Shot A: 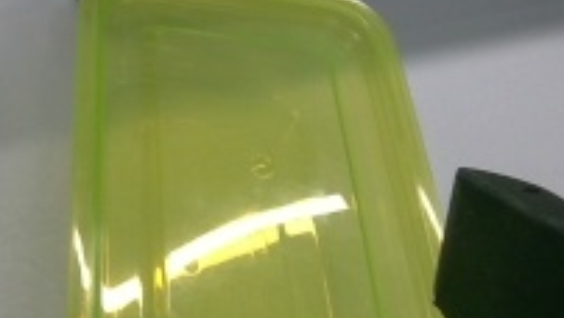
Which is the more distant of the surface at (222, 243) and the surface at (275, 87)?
surface at (275, 87)

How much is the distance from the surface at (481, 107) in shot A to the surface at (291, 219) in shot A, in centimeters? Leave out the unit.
12.3

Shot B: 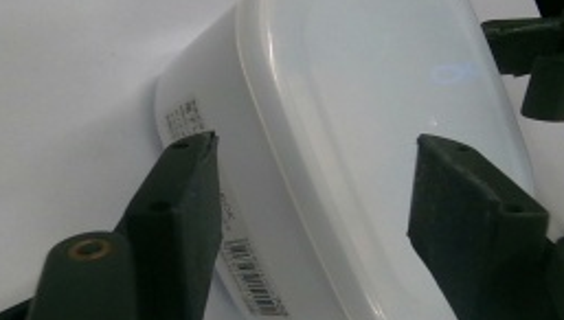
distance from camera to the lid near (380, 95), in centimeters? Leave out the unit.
13.4

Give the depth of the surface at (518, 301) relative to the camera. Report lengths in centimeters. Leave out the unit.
7.8

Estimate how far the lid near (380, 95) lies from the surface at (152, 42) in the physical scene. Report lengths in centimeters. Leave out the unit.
8.2

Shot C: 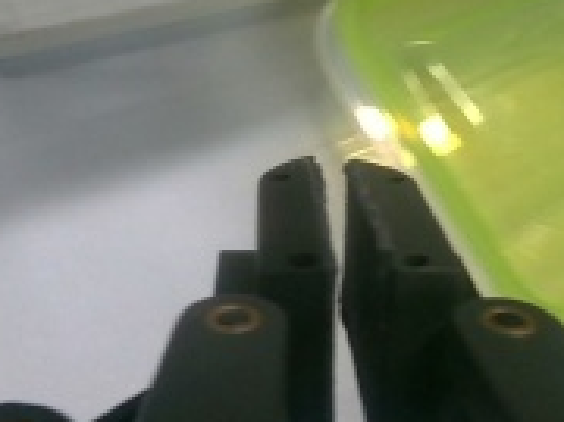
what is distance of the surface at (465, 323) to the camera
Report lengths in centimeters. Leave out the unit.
7.6

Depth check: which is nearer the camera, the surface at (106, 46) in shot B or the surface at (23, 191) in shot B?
surface at (23, 191) in shot B

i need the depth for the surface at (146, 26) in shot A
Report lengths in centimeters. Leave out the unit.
24.5

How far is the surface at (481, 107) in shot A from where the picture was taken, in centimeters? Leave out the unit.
30.5

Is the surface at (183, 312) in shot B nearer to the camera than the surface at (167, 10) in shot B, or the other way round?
surface at (183, 312) in shot B

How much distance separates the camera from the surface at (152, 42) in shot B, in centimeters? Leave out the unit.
16.7

